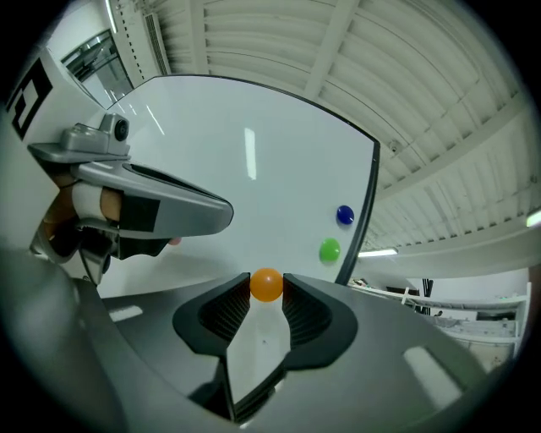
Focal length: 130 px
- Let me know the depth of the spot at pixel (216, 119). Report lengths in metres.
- 0.23 m
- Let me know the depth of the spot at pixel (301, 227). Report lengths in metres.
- 0.17 m
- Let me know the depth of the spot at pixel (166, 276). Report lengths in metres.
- 0.13 m
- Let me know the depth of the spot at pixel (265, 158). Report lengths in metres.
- 0.20 m
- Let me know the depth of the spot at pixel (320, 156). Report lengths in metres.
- 0.21 m
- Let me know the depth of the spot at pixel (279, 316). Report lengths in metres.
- 0.13 m
